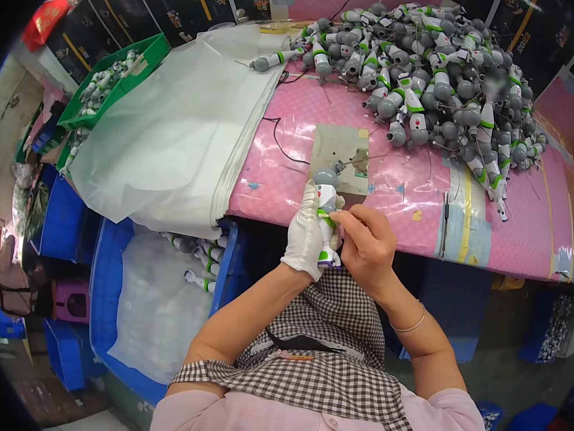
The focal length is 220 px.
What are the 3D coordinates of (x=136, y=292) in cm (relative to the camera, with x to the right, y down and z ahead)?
(-50.0, 24.6, 56.6)

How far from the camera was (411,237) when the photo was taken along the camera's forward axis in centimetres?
33.8

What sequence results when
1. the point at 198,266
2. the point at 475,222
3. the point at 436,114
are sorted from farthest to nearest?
1. the point at 198,266
2. the point at 436,114
3. the point at 475,222

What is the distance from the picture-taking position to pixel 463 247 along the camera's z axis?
315 millimetres

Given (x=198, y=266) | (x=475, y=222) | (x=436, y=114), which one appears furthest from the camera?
(x=198, y=266)

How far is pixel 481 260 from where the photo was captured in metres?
0.303

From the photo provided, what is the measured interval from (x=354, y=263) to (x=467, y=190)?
31.3 centimetres

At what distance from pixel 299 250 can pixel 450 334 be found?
0.879 m

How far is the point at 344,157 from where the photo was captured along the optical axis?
1.087ft

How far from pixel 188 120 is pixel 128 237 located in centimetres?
47.4

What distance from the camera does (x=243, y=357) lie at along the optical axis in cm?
42.0

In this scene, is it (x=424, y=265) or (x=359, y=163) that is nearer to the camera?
(x=359, y=163)

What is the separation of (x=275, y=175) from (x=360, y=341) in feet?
1.281

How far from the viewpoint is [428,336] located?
250 millimetres

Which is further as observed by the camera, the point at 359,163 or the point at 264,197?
the point at 264,197

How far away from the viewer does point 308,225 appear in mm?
267

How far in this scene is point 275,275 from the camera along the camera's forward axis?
27.2cm

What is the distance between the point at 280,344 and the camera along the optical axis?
389mm

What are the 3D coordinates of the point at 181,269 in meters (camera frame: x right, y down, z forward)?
(-0.302, 0.152, 0.567)

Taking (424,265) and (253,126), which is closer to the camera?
(253,126)

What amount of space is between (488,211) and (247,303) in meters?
0.492

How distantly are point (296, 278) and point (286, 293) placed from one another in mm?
28

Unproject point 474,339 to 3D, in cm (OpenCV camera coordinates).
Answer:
(82.0, 55.9, 58.8)
